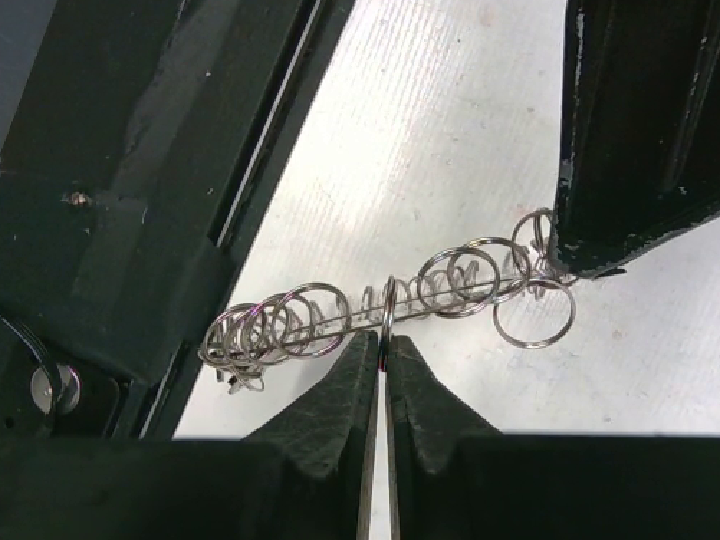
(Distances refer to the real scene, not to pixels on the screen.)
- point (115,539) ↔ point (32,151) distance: 13.9 in
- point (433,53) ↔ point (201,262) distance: 6.6 in
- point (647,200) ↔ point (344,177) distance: 7.7 in
